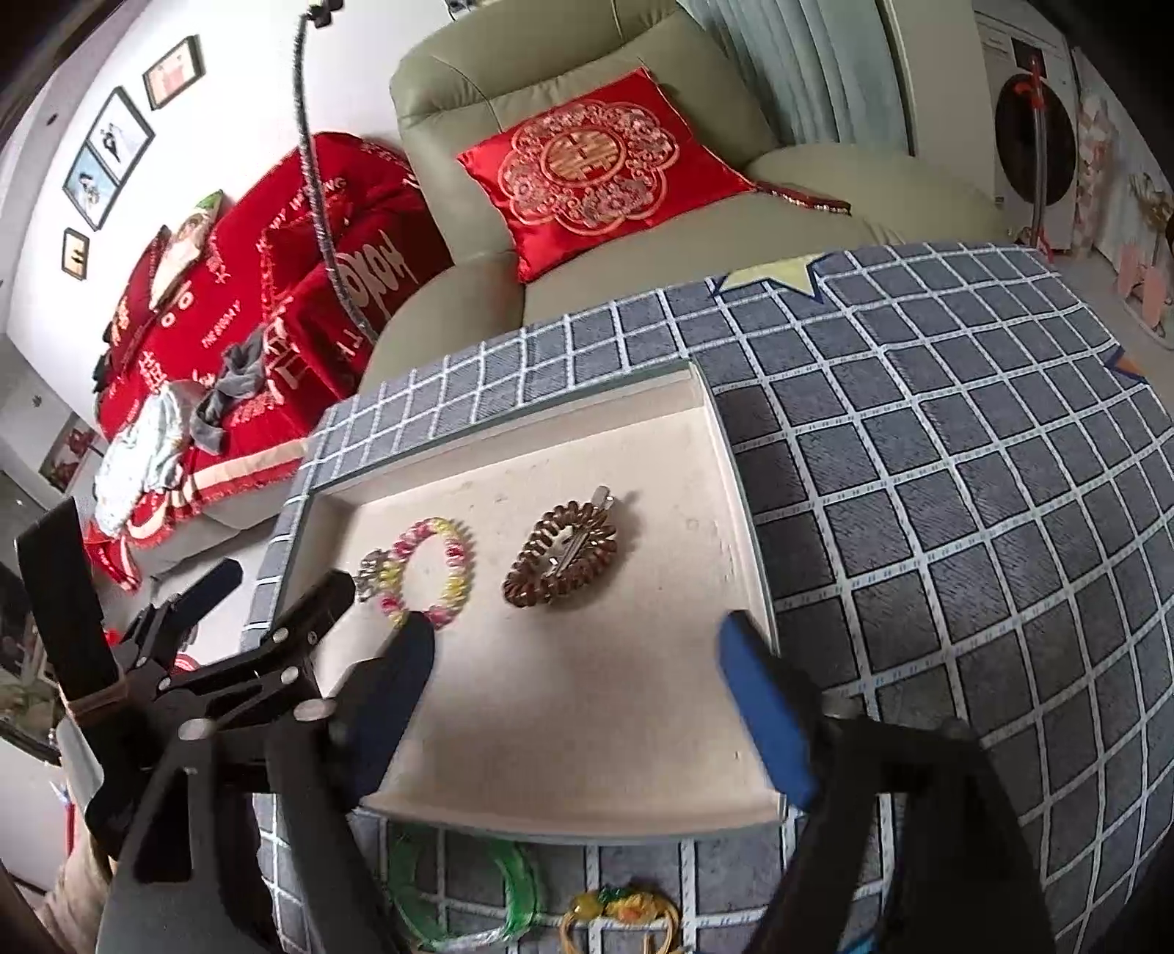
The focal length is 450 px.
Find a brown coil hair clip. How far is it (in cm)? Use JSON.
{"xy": [548, 568], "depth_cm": 21.1}
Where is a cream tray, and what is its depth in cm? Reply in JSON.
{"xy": [577, 717], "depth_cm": 17.7}
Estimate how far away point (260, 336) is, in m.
0.978
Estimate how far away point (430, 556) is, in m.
0.259
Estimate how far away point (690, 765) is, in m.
0.150
